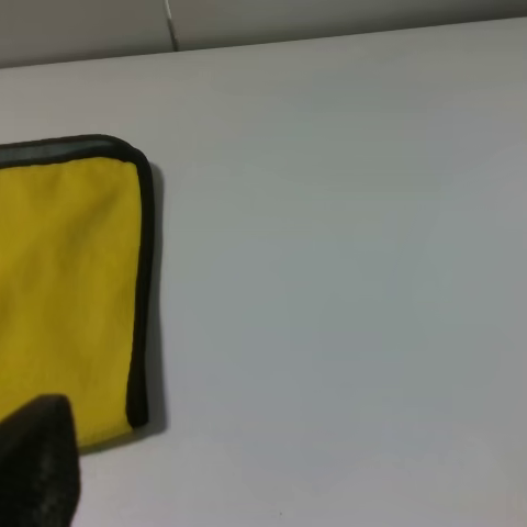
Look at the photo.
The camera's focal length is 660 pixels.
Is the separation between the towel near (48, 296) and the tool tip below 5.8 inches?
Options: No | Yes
No
